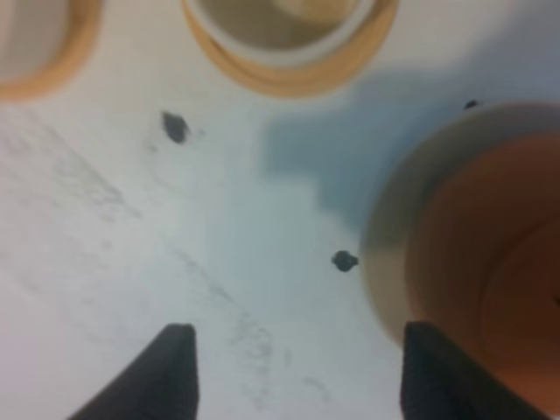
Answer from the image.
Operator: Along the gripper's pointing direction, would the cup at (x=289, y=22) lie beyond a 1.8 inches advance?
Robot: Yes
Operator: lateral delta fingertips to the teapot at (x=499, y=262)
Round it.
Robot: Right: 2 inches
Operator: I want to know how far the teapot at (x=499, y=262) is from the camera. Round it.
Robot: 6 inches
